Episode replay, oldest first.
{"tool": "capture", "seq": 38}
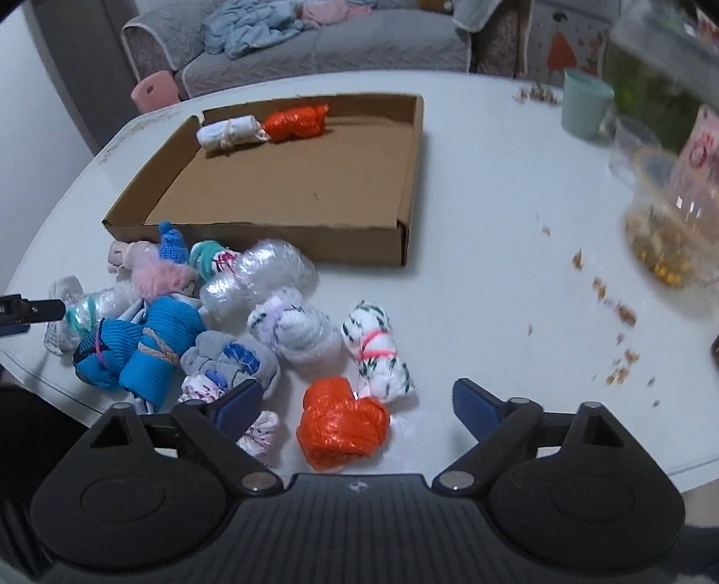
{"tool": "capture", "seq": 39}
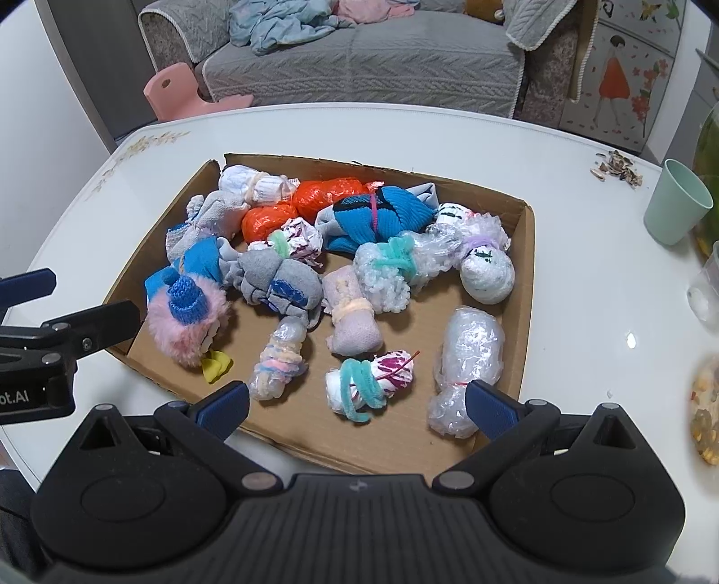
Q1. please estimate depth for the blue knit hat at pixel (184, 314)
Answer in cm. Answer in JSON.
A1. {"answer_cm": 21.2}

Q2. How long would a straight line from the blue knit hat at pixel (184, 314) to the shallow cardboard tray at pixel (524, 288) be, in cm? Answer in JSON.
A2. {"answer_cm": 23.1}

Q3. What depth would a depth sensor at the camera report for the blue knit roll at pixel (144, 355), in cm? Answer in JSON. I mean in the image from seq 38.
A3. {"answer_cm": 18.5}

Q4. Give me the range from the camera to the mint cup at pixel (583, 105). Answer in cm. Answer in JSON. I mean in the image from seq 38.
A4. {"answer_cm": 28.5}

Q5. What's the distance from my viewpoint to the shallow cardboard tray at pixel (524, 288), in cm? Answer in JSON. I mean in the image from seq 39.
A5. {"answer_cm": 20.1}

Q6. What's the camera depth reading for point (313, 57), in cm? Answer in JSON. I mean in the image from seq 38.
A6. {"answer_cm": 94.0}

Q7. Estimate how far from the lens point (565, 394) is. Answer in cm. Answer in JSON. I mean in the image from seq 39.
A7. {"answer_cm": 20.9}

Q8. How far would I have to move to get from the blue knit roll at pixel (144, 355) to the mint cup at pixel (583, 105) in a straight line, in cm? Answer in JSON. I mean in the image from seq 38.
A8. {"answer_cm": 51.5}

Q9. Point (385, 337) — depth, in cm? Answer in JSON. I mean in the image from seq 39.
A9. {"answer_cm": 24.4}

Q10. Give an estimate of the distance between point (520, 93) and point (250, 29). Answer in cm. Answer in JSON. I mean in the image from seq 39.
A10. {"answer_cm": 100.9}

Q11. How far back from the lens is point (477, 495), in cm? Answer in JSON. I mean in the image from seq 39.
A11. {"answer_cm": 5.4}

